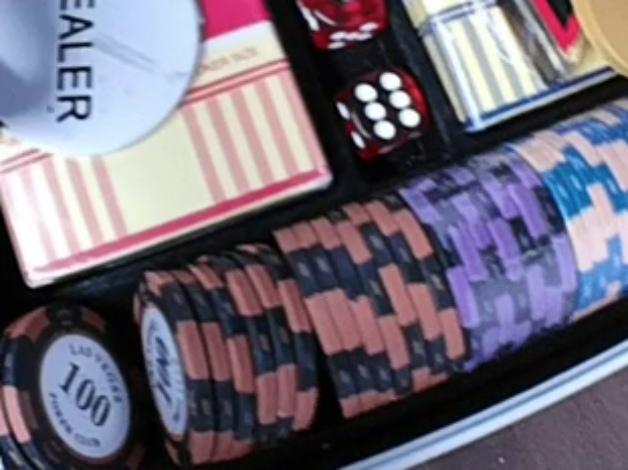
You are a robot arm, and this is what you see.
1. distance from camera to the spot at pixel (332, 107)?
About 5.7 inches.
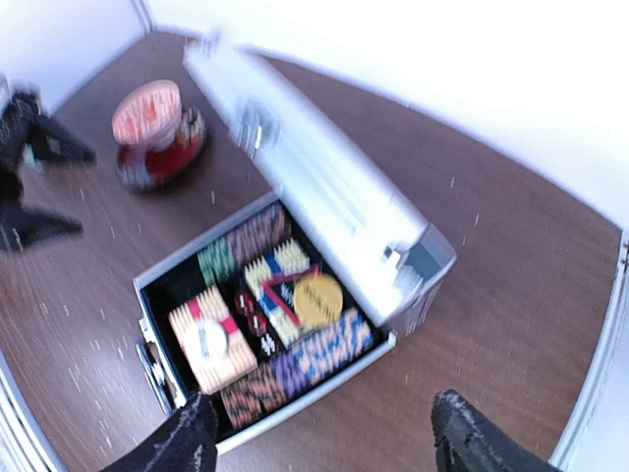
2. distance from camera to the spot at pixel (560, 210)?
About 14.6 inches.
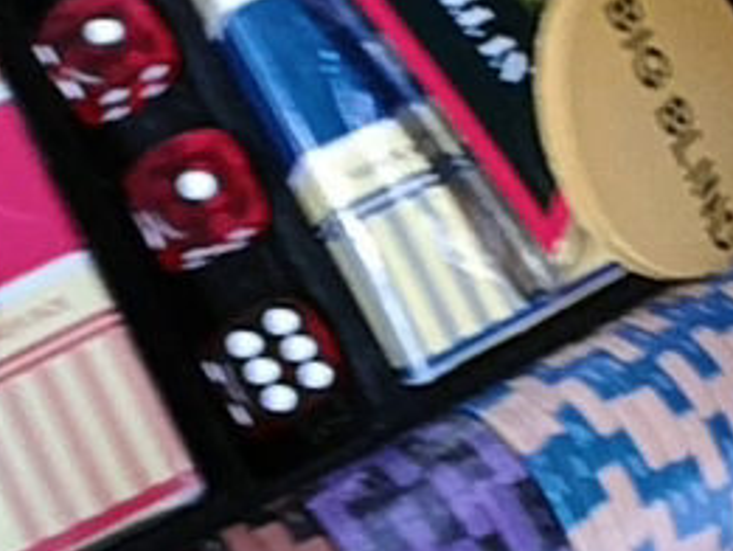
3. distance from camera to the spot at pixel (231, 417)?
About 5.1 inches.
